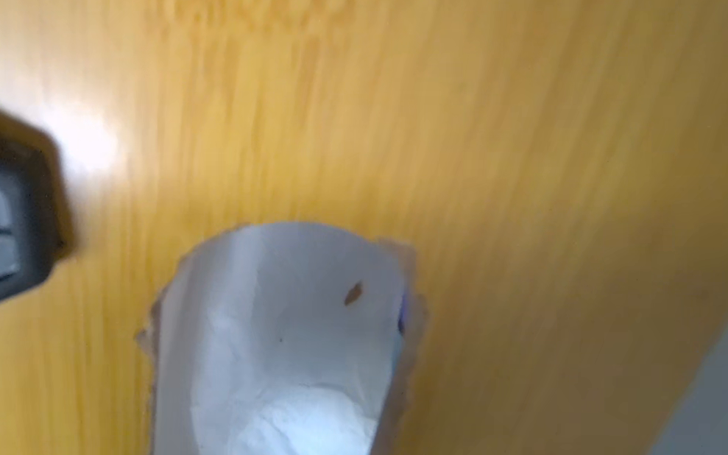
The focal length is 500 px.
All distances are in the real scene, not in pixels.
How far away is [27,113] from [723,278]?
0.096 meters

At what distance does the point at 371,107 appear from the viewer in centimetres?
6.5

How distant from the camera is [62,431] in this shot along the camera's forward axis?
6.9 cm

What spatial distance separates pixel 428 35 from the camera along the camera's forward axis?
2.48 inches

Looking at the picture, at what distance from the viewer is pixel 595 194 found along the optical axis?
7.6 centimetres

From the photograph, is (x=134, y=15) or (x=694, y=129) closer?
(x=134, y=15)

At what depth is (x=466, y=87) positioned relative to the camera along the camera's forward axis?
67 mm

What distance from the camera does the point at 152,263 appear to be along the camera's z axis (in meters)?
0.065

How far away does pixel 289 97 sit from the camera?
0.062 metres

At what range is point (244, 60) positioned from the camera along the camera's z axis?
5.9 cm

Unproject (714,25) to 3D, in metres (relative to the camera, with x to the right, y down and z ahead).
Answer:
(0.038, -0.021, 0.069)

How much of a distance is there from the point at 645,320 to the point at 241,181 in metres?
0.060

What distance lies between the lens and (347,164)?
0.220ft

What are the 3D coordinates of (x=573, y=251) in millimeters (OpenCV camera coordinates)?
(27, 3, 78)

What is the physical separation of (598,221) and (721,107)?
18 millimetres

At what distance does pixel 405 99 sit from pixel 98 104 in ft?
0.127

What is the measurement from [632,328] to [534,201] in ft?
0.081

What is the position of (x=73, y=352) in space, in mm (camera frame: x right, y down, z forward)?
(-42, 17, 65)

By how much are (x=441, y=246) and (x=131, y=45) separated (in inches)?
1.87
